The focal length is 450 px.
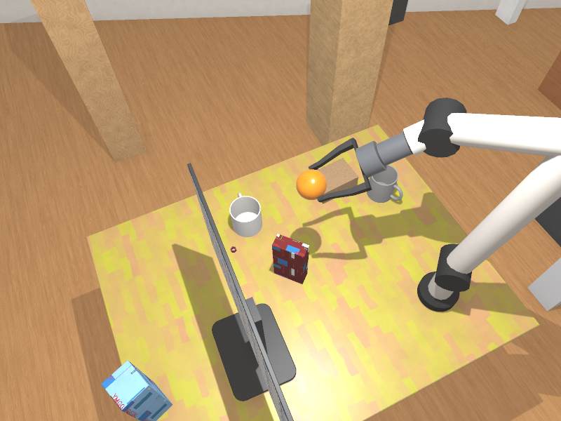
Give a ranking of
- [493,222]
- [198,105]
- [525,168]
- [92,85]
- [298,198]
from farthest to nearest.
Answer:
[198,105] → [525,168] → [92,85] → [298,198] → [493,222]

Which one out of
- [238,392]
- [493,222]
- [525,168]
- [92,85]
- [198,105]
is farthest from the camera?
[198,105]

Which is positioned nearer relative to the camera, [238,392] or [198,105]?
[238,392]

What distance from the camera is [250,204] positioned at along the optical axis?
54.46 inches

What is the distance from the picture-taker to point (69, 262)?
2.261 metres

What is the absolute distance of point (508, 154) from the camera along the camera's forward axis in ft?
8.431

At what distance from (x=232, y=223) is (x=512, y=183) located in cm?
179.3

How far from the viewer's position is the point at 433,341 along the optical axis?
119.6cm

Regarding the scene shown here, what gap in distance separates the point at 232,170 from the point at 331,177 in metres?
1.218

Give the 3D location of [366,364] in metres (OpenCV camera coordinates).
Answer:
(0.222, 0.398, 1.168)

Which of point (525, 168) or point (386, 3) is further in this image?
point (525, 168)

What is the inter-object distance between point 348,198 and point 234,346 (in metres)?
0.581

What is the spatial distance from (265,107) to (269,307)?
180.7 cm

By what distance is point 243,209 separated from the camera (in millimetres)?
1407

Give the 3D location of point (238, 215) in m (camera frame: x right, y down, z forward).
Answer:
(-0.131, 0.016, 1.416)

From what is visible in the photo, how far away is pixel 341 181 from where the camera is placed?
1.411 metres

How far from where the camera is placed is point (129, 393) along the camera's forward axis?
92.7 centimetres

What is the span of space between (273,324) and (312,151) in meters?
0.625

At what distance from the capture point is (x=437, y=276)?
110.0 centimetres

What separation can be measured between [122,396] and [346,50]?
1675mm

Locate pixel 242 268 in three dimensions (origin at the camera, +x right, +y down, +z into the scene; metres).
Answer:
(-0.110, 0.169, 1.322)

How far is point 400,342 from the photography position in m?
1.196
